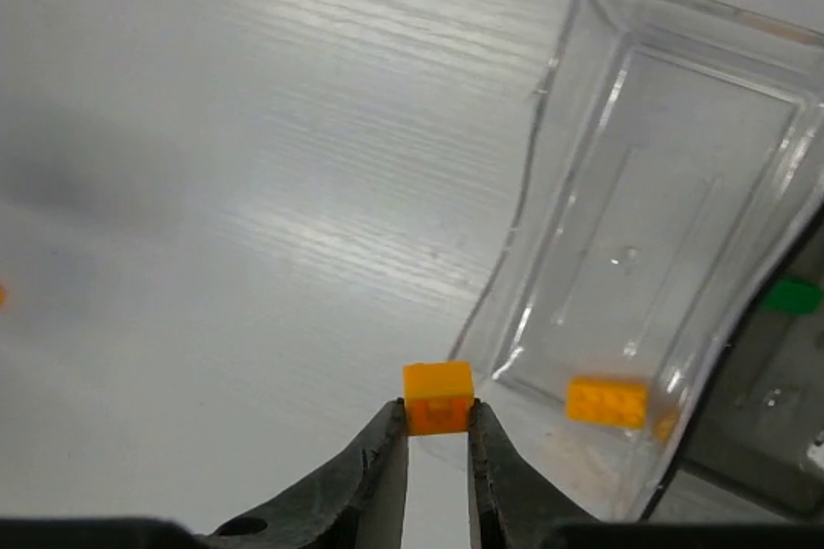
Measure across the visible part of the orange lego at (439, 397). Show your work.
True size: about 1.6 cm
Edges: (405, 400), (473, 395)
Size in the image = sqrt((473 - 405)^2 + (400 - 395)^2) = 68 px
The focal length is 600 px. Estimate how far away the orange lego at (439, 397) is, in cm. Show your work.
Distance from the camera = focal length * true size / size in the image = 600 * 1.6 / 68 = 14.1 cm
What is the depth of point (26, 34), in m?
0.302
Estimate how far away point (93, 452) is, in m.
0.393
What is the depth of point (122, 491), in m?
0.396
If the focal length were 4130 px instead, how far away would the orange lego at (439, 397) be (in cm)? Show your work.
Distance from the camera = focal length * true size / size in the image = 4130 * 1.6 / 68 = 97.2 cm
